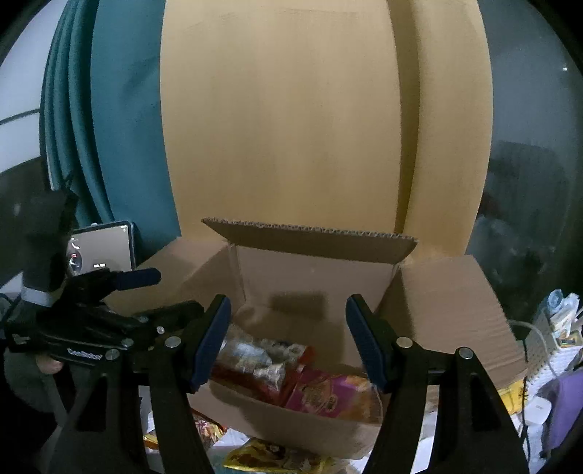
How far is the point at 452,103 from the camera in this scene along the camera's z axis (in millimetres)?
150

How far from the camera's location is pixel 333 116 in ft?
0.834

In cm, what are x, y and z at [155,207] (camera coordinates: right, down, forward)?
(-27.4, -6.4, 40.0)

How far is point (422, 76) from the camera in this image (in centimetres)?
15.2

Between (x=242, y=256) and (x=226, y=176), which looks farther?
(x=242, y=256)

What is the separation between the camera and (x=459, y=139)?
16.8cm

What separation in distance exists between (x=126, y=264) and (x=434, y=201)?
538mm

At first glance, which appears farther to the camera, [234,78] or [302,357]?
[302,357]

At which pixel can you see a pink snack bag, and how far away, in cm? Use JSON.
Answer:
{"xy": [328, 395], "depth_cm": 20.7}

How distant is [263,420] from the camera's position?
0.133 meters

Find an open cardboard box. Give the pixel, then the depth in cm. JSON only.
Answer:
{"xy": [448, 302], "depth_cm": 19.4}

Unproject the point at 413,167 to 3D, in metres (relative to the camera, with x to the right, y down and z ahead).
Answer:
(0.155, -0.089, 0.238)

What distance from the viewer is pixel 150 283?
0.207 meters

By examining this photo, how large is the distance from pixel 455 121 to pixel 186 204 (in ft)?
1.308

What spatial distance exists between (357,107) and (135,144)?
0.394 m

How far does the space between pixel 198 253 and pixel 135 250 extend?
0.690ft

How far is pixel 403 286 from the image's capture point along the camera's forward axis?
256mm

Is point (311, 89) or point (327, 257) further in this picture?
point (327, 257)

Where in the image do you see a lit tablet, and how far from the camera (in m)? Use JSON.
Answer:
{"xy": [102, 248], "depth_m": 0.359}

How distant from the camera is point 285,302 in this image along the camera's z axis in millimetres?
389

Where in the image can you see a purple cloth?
[561,401]
